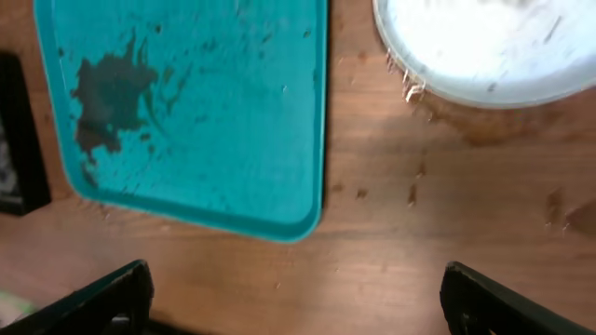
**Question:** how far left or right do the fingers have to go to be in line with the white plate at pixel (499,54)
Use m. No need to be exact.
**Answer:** The sideways correction needed to align the end effector with the white plate at pixel (499,54) is 0.15 metres right.

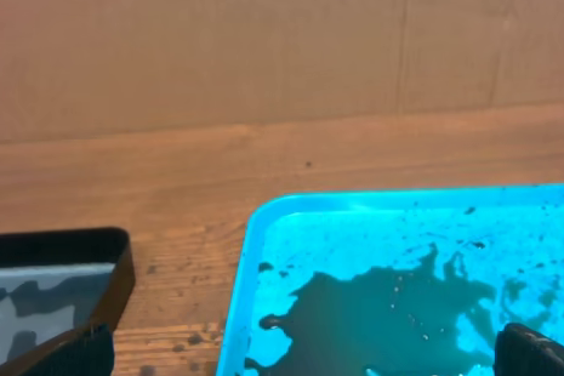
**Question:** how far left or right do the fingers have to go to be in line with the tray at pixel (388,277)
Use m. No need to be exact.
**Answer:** The sideways correction needed to align the end effector with the tray at pixel (388,277) is 0.07 metres right.

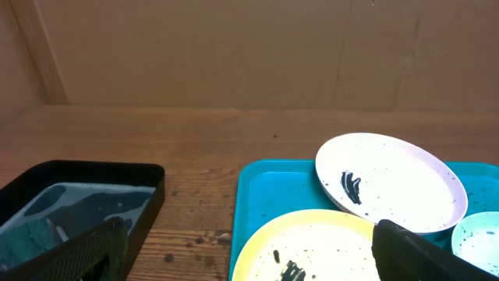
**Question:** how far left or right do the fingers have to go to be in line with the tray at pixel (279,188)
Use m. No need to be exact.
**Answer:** The sideways correction needed to align the end effector with the tray at pixel (279,188) is 0.04 metres right.

